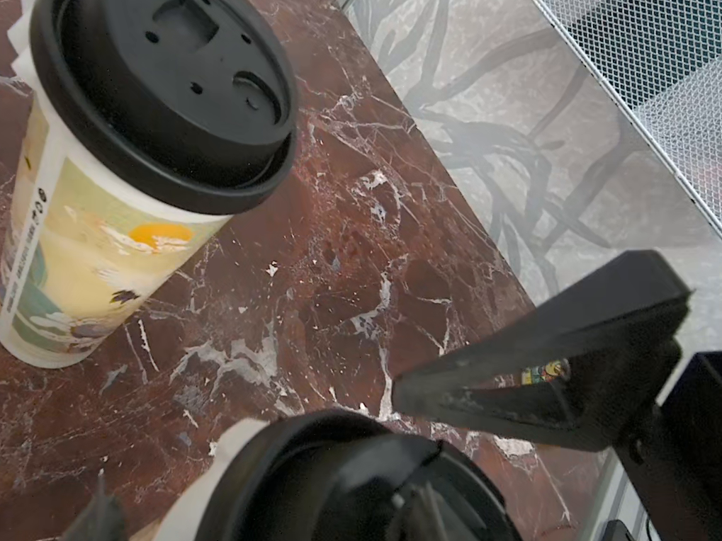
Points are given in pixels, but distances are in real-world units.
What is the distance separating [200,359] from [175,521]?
8.31 inches

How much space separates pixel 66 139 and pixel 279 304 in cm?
25.5

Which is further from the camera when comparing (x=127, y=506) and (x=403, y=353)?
(x=403, y=353)

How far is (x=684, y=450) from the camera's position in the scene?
0.167m

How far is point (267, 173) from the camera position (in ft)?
0.514

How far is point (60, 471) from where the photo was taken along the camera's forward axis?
21.1 cm

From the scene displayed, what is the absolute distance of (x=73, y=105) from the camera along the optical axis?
107 mm

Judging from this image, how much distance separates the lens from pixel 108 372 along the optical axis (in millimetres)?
247

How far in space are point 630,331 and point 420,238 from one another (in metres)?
0.424

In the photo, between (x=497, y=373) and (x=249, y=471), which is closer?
(x=249, y=471)

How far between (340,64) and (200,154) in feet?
1.898

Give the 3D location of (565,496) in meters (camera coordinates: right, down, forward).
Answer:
(0.186, 0.201, 0.514)

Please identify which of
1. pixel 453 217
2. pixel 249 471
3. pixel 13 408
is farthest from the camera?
pixel 453 217

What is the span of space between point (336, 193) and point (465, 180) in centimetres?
34.5

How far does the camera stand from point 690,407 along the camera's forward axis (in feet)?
0.543

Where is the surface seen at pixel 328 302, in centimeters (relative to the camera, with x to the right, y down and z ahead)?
(-3.1, 2.5, 40.6)

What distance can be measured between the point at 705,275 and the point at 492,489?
65.2 centimetres

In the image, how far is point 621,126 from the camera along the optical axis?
2.200 ft

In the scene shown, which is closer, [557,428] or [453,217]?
[557,428]

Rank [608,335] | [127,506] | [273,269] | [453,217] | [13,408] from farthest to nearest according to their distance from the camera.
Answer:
1. [453,217]
2. [273,269]
3. [127,506]
4. [13,408]
5. [608,335]

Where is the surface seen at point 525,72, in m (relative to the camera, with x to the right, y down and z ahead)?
(0.217, -0.258, 0.711)

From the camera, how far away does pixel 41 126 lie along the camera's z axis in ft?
0.403

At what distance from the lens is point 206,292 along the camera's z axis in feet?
1.052
